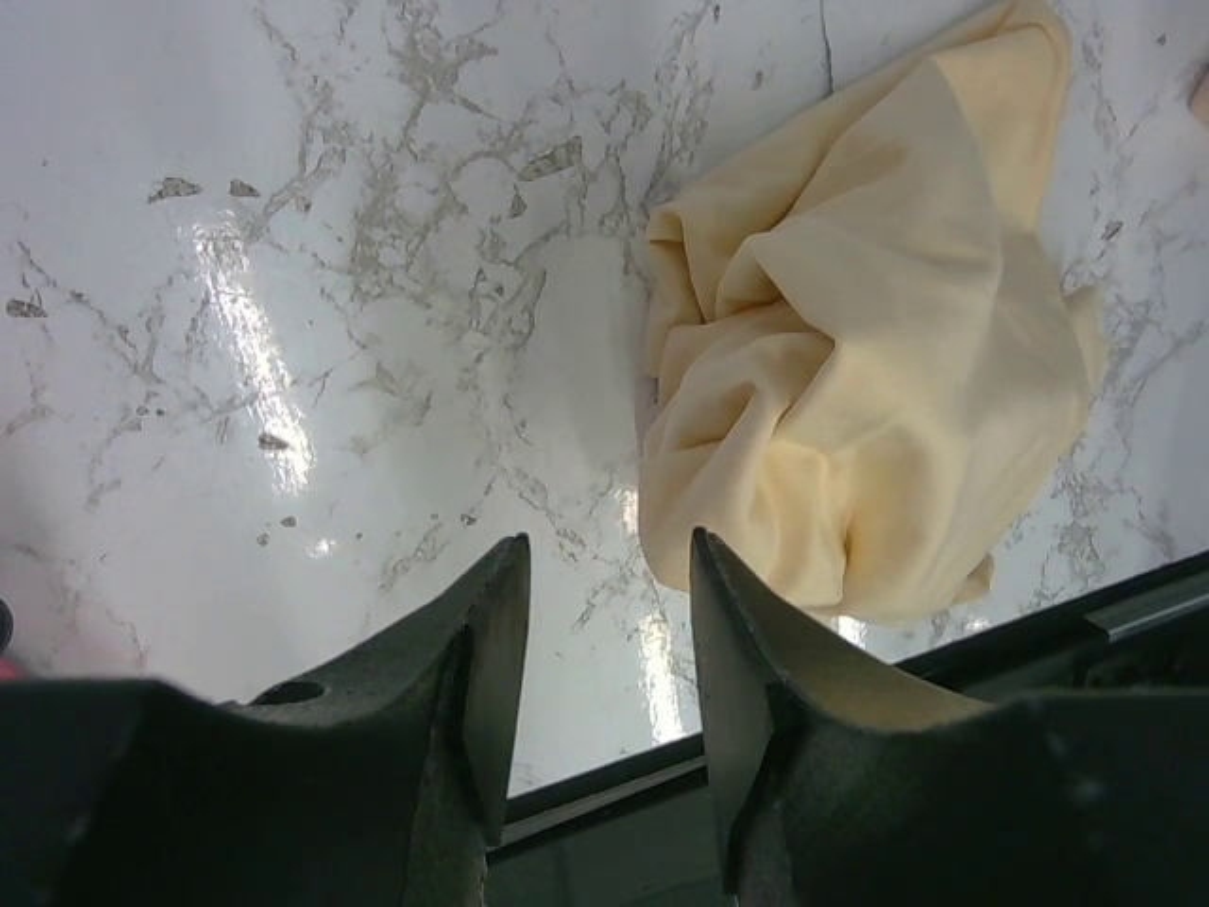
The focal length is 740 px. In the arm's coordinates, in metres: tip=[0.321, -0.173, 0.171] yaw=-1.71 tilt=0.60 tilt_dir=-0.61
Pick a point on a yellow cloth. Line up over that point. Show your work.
Yellow cloth: pixel (875, 363)
Spot straight below the gripper: (490, 371)
Offset right in the picture ≈ 0.075 m
Offset up in the picture ≈ 0.028 m
Picture right, in the arm's axes = (cos(yaw), sin(yaw)) = (cos(-1.71), sin(-1.71)) = (-0.139, -0.990)
Picture up, in the arm's axes = (-sin(yaw), cos(yaw)) = (0.990, -0.139)
Move = offset right · picture right + offset up · picture up = 0.075 · (-0.139, -0.990) + 0.028 · (0.990, -0.139) = (0.017, -0.078) m
Target = tip + move = (0.321, -0.173) + (0.017, -0.078) = (0.338, -0.251) m
Distance to move = √(0.017² + (-0.078)²) = 0.080 m
Lined up to begin with (within 0.02 m)? 0.080 ≥ 0.02, so no
